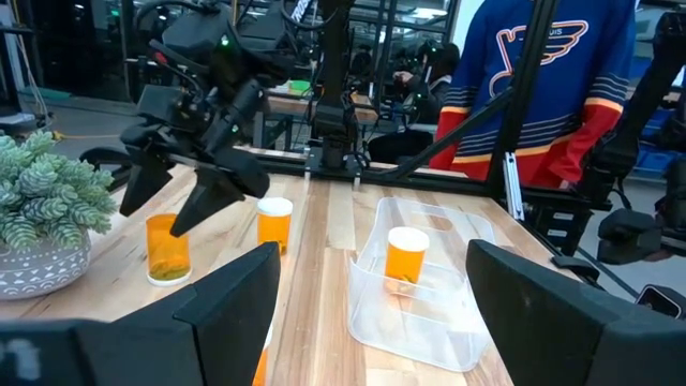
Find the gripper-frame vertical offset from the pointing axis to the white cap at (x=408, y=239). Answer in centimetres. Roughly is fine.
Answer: down 12
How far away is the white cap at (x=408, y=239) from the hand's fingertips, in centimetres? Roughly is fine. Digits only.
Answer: 29
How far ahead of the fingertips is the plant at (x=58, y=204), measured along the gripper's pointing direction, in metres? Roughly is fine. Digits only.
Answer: 0.19
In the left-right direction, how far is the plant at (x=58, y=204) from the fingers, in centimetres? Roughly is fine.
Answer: left 26
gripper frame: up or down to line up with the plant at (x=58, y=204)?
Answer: down
